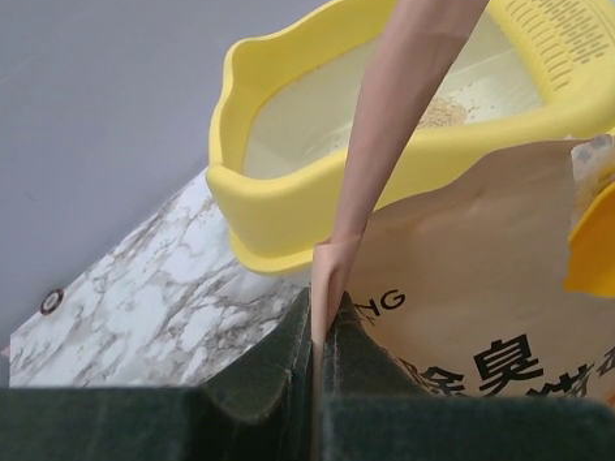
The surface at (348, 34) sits 533mm from the camera.
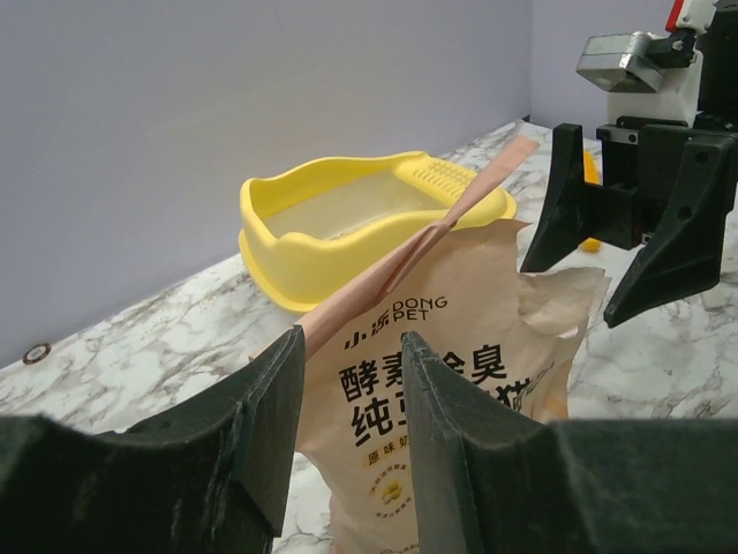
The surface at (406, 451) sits 290mm from the camera.
